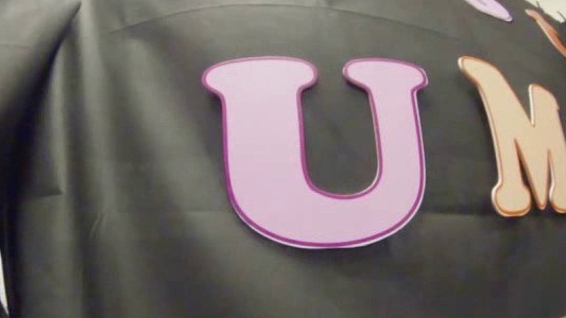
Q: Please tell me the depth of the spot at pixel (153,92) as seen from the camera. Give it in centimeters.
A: About 46.2 cm
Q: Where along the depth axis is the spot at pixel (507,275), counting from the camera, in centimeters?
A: About 42.5 cm
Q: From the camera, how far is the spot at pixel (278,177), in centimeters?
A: About 42.8 cm
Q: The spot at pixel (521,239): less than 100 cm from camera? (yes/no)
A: Yes
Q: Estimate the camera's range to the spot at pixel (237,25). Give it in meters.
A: About 0.505 m
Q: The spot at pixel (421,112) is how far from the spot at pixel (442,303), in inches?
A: About 11.9 in
